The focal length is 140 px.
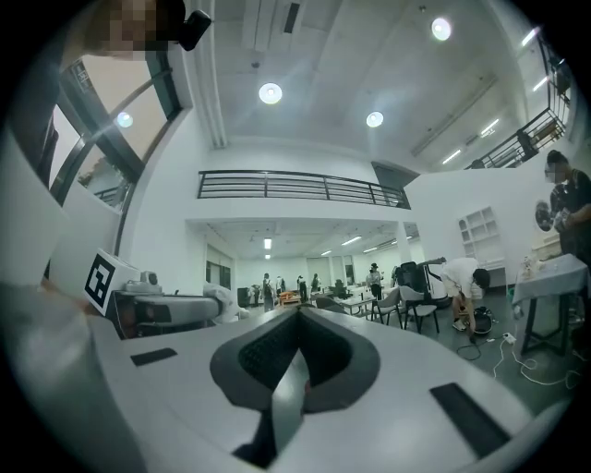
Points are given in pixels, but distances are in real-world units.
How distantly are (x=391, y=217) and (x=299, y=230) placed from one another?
3.27 metres

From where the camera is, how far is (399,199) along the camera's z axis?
16.730ft

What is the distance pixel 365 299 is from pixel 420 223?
3837 millimetres

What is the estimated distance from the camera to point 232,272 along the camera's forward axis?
6946 millimetres

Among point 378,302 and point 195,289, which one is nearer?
point 378,302

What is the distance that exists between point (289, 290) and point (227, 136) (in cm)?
765.1

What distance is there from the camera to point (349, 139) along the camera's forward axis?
16.509 ft

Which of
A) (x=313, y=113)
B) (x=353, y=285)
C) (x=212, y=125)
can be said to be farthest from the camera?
(x=353, y=285)

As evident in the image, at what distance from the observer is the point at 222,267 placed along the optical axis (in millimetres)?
6138

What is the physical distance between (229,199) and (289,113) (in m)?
3.97

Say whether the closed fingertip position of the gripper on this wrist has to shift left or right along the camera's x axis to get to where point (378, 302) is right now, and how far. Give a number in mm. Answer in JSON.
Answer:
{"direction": "right", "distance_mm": 1510}

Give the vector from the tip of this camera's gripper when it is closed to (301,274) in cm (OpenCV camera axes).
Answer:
(22.4, 212.9, 780.3)

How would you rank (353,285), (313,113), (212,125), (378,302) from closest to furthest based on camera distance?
(378,302) → (212,125) → (313,113) → (353,285)

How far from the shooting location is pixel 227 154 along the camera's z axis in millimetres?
3999

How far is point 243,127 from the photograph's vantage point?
3.94 meters

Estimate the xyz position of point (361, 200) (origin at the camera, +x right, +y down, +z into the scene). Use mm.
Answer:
(2213, -1290, 4520)

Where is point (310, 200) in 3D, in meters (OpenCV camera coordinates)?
(0.349, -0.973, 3.669)

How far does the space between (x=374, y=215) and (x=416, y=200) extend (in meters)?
2.45

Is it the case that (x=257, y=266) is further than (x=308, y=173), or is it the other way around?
(x=257, y=266)

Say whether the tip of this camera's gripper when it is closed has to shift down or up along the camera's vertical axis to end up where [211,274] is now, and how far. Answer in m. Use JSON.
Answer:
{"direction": "down", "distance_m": 1.424}

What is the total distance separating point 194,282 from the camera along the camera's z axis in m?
3.16

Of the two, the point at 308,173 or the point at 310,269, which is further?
the point at 310,269

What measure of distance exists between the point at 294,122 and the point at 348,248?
650.5cm

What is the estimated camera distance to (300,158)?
459.4cm

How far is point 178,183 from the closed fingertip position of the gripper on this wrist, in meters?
3.74

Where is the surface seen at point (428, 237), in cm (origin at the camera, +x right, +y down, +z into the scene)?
(477.4, 2.7, 402.6)

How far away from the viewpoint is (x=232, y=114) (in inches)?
145.90
